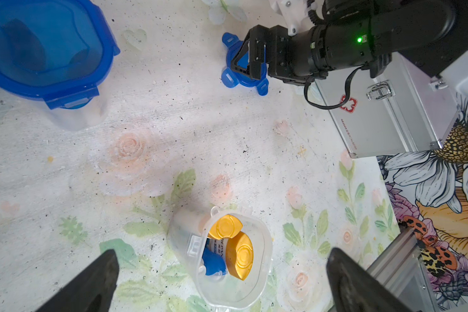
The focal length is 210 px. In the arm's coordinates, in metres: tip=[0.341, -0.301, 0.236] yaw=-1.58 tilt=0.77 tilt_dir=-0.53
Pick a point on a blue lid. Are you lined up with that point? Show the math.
Blue lid: pixel (35, 34)
Spot straight below the gripper: (154, 209)
Offset right in the picture ≈ -0.106 m
Offset up in the picture ≈ 0.128 m
Picture right, in the arm's axes = (cos(yaw), sin(yaw)) = (cos(-1.58), sin(-1.58)) = (-0.009, -1.000)
Picture up, in the arm's axes = (-sin(yaw), cos(yaw)) = (1.000, -0.009)
Move = offset right × picture right + offset up × picture up = -0.106 × (-0.009, -1.000) + 0.128 × (1.000, -0.009) = (0.129, 0.105) m
Target = tip + move = (0.341, -0.301) + (0.129, 0.105) = (0.470, -0.196) m
Length of the move = √(0.129² + 0.105²) = 0.166 m
Lined up (within 0.02 m)? 0.166 ≥ 0.02, so no
